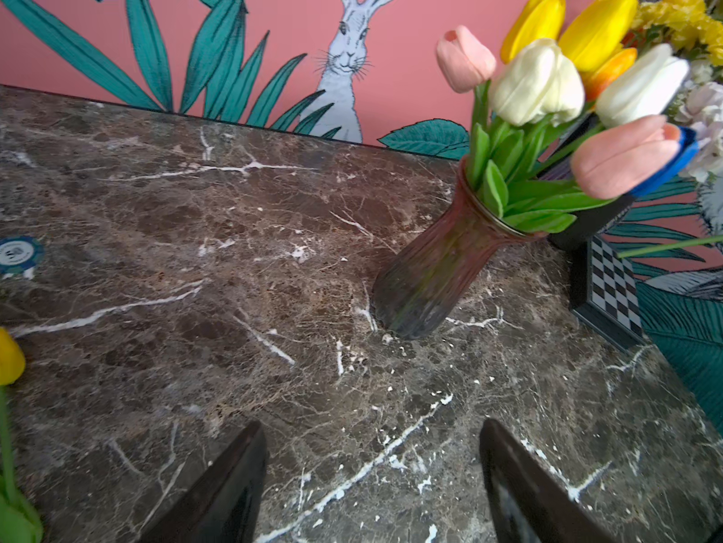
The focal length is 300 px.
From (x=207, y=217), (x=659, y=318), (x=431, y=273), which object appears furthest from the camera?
(x=659, y=318)

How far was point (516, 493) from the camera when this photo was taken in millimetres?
73

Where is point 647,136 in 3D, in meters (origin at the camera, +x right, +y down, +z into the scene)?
(0.141, -0.062, 0.143)

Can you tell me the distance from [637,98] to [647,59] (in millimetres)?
24

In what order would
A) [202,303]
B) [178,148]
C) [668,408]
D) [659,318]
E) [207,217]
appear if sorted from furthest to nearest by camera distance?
[659,318] → [668,408] → [178,148] → [207,217] → [202,303]

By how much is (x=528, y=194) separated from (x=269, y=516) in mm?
331

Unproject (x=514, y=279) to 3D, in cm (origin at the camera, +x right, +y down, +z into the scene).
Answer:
(28.9, 1.4, 56.2)

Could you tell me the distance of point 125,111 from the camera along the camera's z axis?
0.44m

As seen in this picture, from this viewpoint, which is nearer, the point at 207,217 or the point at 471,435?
the point at 471,435

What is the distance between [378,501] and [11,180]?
49.8 cm

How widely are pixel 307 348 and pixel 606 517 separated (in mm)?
424

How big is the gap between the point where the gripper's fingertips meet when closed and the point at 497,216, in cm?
19.8

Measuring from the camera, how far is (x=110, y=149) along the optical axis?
0.40 meters

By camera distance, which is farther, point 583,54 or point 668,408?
point 668,408

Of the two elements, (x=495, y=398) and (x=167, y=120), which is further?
(x=167, y=120)

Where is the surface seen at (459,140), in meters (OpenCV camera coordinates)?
(0.238, -0.297, 0.718)

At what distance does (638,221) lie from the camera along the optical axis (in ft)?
2.29

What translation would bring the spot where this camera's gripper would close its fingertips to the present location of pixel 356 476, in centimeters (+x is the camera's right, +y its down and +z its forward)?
(-0.7, 14.3, 21.2)

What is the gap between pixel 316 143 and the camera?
558 millimetres

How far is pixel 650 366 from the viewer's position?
1.868 ft

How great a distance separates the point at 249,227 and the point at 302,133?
0.889 feet

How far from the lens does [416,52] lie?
0.53 metres

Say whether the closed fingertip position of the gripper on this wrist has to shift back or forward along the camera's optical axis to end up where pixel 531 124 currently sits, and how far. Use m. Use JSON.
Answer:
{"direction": "forward", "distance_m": 0.116}

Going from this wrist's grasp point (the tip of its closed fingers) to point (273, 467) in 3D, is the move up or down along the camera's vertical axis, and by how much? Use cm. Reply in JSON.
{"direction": "down", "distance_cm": 12.1}

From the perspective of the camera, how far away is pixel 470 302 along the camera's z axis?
0.49 metres

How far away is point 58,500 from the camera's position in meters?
0.23

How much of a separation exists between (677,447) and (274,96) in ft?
2.83
